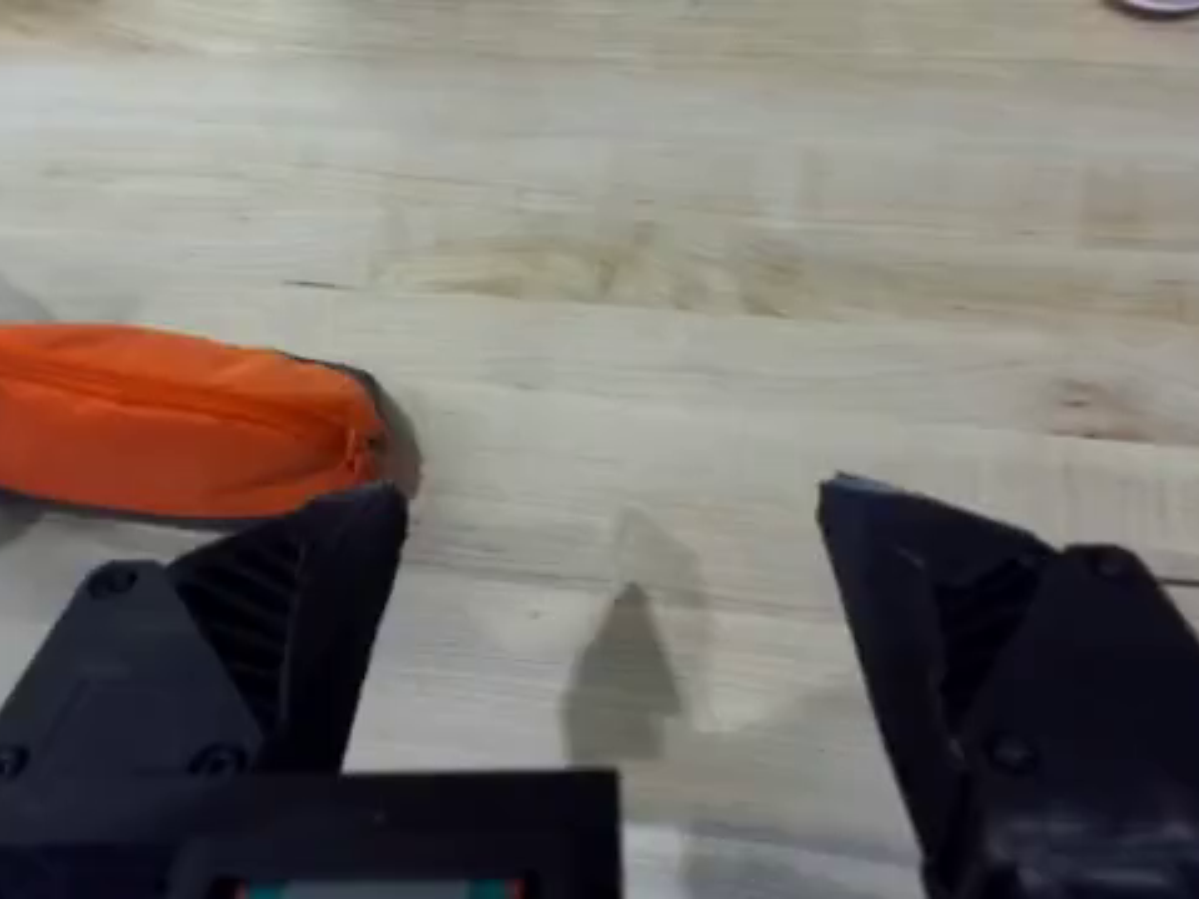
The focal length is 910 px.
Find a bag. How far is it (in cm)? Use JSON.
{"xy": [111, 418], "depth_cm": 35.4}
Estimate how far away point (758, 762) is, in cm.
36.7
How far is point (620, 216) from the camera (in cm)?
44.8
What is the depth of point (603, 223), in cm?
44.8
